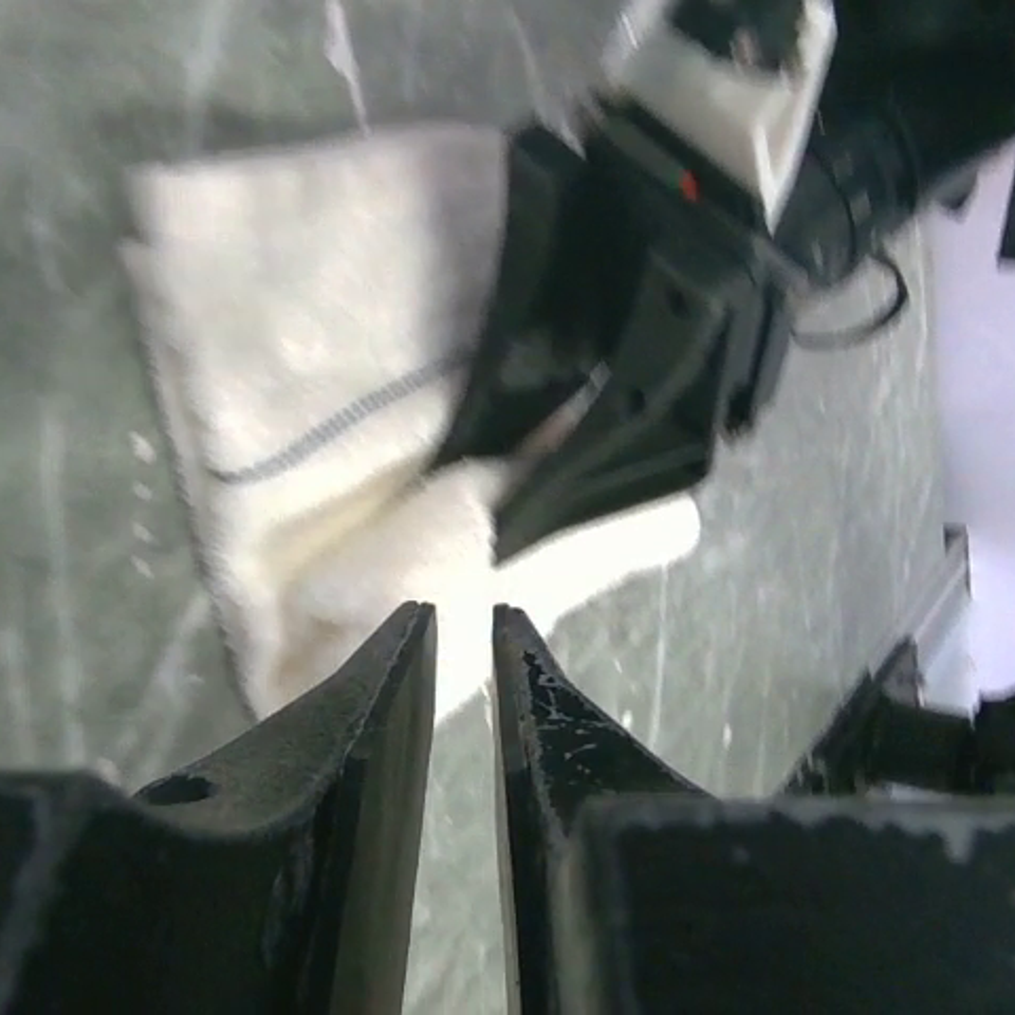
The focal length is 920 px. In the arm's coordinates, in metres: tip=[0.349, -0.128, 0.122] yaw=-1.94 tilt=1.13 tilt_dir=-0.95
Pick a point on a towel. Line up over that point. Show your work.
Towel: at (311, 254)
Spot straight below the gripper: (115, 568)
Offset right in the image ≈ 0.040 m
Offset up in the image ≈ 0.082 m
Image right, in the arm's axes = (cos(yaw), sin(yaw)) = (cos(-1.94), sin(-1.94)) = (-0.361, -0.933)
Image up, in the arm's axes = (-sin(yaw), cos(yaw)) = (0.933, -0.361)
Move = offset right × image right + offset up × image up = 0.040 × (-0.361, -0.933) + 0.082 × (0.933, -0.361) = (0.062, -0.067) m
Target = tip + move = (0.349, -0.128) + (0.062, -0.067) = (0.411, -0.195) m
Length of the move = √(0.062² + (-0.067)²) = 0.091 m
Already lined up (within 0.02 m)? 0.091 ≥ 0.02, so no
